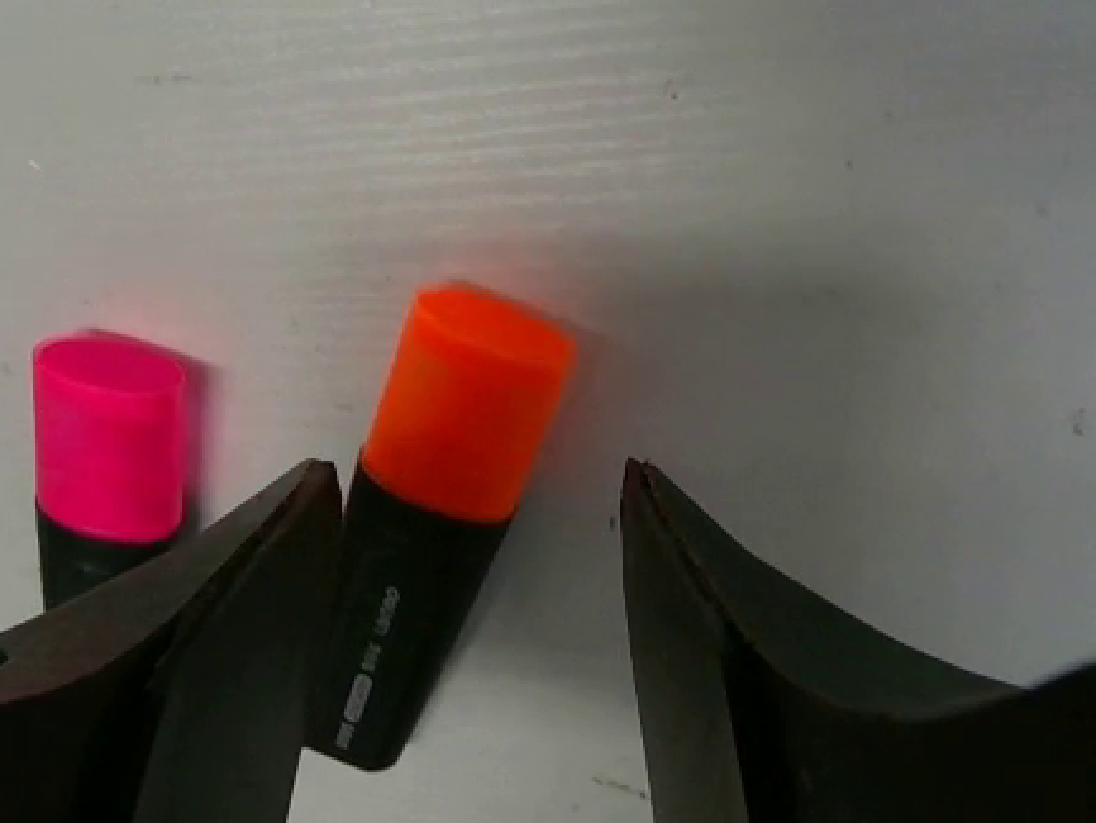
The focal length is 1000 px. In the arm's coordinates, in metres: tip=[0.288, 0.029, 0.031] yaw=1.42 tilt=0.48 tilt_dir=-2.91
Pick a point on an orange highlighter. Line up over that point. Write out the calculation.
Orange highlighter: at (477, 383)
Where the gripper would land: (485, 468)
Gap right in the picture: about -0.001 m
Gap up in the picture: about 0.015 m
Picture right, in the arm's axes = (cos(yaw), sin(yaw)) = (cos(1.42), sin(1.42)) = (0.150, 0.989)
Picture up, in the arm's axes = (-sin(yaw), cos(yaw)) = (-0.989, 0.150)
Move = gap right * picture right + gap up * picture up = -0.001 * (0.150, 0.989) + 0.015 * (-0.989, 0.150) = (-0.015, 0.001) m
New position = tip + move = (0.288, 0.029) + (-0.015, 0.001) = (0.273, 0.030) m
Length of the move = sqrt((-0.015)^2 + 0.001^2) = 0.015 m
Lined up already (within 0.02 m)? 0.015 < 0.02, so yes
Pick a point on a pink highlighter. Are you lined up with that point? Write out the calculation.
Pink highlighter: at (110, 396)
Where the gripper would land: (485, 468)
Gap right in the picture: about -0.064 m
Gap up in the picture: about 0.006 m
Picture right, in the arm's axes = (cos(yaw), sin(yaw)) = (cos(1.42), sin(1.42)) = (0.150, 0.989)
Picture up, in the arm's axes = (-sin(yaw), cos(yaw)) = (-0.989, 0.150)
Move = gap right * picture right + gap up * picture up = -0.064 * (0.150, 0.989) + 0.006 * (-0.989, 0.150) = (-0.016, -0.062) m
New position = tip + move = (0.288, 0.029) + (-0.016, -0.062) = (0.272, -0.033) m
Length of the move = sqrt((-0.016)^2 + (-0.062)^2) = 0.064 m
Lined up (within 0.02 m)? 0.064 >= 0.02, so no
